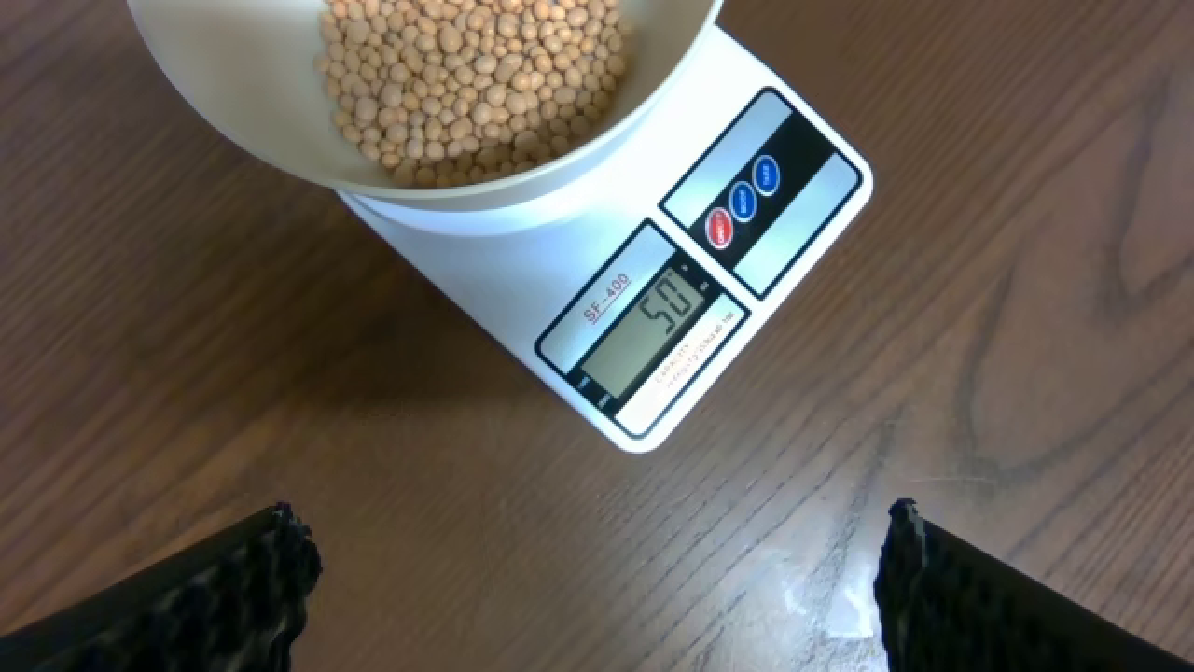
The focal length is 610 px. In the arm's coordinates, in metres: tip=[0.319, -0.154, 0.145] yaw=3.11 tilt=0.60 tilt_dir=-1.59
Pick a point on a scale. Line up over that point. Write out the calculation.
Scale: at (560, 299)
Going straight down, the gripper lands at: (601, 471)
Error right in the image ~ -0.017 m
Error up in the image ~ 0.067 m
Image right, in the arm's axes = (cos(yaw), sin(yaw)) = (cos(3.11), sin(3.11)) = (-1.000, 0.032)
Image up, in the arm's axes = (-sin(yaw), cos(yaw)) = (-0.032, -1.000)
Move = error right * image right + error up * image up = -0.017 * (-1.000, 0.032) + 0.067 * (-0.032, -1.000) = (0.015, -0.068) m
New position = tip + move = (0.319, -0.154) + (0.015, -0.068) = (0.334, -0.222) m
Length of the move = sqrt(0.015**2 + (-0.068)**2) = 0.070 m
Lined up to begin with (within 0.02 m)? 0.070 >= 0.02, so no
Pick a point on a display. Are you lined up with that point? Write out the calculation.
Display: at (666, 308)
Going straight down, the gripper lands at: (601, 471)
Error right in the image ~ 0.025 m
Error up in the image ~ 0.065 m
Image right, in the arm's axes = (cos(yaw), sin(yaw)) = (cos(3.11), sin(3.11)) = (-1.000, 0.032)
Image up, in the arm's axes = (-sin(yaw), cos(yaw)) = (-0.032, -1.000)
Move = error right * image right + error up * image up = 0.025 * (-1.000, 0.032) + 0.065 * (-0.032, -1.000) = (-0.027, -0.064) m
New position = tip + move = (0.319, -0.154) + (-0.027, -0.064) = (0.292, -0.218) m
Length of the move = sqrt((-0.027)**2 + (-0.064)**2) = 0.069 m
Lined up (within 0.02 m)? 0.069 >= 0.02, so no
